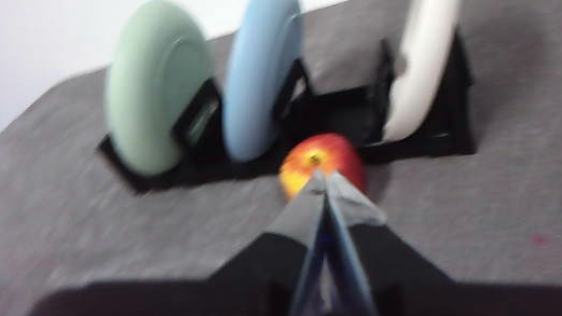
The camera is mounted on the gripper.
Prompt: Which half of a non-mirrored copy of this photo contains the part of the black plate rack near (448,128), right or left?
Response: right

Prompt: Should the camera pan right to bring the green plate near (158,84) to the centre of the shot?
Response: no

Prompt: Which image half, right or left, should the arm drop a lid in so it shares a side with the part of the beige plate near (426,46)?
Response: right

